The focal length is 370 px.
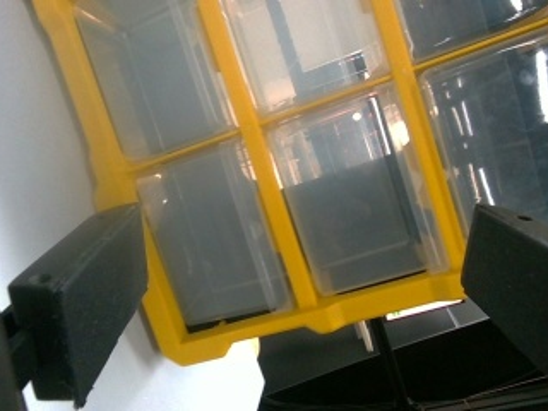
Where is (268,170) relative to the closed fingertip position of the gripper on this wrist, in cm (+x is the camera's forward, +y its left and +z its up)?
(12.0, 1.1, 2.8)

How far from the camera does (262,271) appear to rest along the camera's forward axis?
23.9 centimetres

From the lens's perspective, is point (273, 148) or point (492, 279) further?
point (273, 148)

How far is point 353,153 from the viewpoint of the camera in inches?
8.99

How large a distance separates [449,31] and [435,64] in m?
0.020

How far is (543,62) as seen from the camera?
0.201 metres

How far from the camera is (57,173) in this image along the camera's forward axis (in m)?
0.220

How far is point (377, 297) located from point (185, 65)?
0.187 meters

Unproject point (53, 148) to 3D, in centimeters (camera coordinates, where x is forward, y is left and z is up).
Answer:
(22.3, 13.4, 3.5)

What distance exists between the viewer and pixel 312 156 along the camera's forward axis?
0.764ft

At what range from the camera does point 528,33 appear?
7.92 inches

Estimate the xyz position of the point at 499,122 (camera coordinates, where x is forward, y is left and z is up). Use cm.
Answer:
(21.0, -12.7, 4.7)

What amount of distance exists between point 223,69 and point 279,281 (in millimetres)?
138

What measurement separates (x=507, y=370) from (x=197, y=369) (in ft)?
4.293

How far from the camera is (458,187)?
218 mm

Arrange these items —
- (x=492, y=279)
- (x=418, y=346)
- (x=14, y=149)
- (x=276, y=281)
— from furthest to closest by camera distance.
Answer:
(x=418, y=346), (x=276, y=281), (x=14, y=149), (x=492, y=279)

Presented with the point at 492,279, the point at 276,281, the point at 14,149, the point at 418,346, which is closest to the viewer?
the point at 492,279

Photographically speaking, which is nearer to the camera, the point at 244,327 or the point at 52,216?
the point at 52,216

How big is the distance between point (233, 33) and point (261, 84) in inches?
1.40

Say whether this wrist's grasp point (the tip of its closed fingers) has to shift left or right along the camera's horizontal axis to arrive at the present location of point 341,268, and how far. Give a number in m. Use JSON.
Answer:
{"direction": "right", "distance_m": 0.036}

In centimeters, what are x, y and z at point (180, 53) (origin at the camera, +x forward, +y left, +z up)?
(23.3, 5.9, 9.6)

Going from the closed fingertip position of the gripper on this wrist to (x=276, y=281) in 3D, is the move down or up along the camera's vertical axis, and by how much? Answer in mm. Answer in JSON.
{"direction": "down", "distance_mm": 43}

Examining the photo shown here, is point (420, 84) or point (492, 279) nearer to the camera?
point (492, 279)

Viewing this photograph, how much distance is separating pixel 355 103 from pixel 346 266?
3.96 inches

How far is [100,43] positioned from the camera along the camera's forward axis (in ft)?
0.799

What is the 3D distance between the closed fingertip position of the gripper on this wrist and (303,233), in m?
0.128

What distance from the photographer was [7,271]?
0.170 metres
